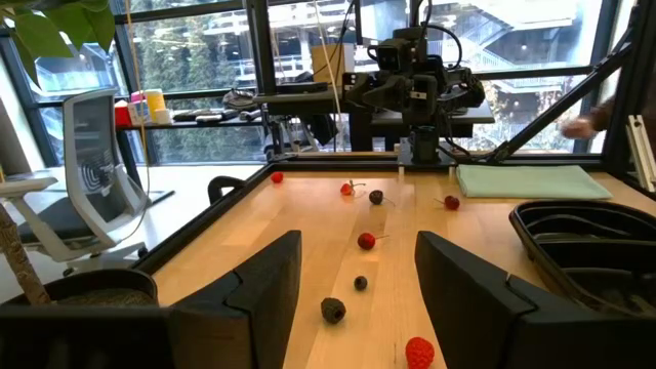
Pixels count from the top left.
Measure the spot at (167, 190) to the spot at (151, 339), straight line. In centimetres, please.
I'd say 382.6 cm.
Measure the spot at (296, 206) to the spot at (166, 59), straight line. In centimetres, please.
I'd say 335.9 cm.
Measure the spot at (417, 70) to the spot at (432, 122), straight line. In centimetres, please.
I'd say 13.4 cm.
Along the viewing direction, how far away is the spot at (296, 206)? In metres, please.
0.644 m from the camera.
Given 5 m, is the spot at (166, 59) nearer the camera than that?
yes
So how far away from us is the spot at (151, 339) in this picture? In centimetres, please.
I'd say 3.5 cm.
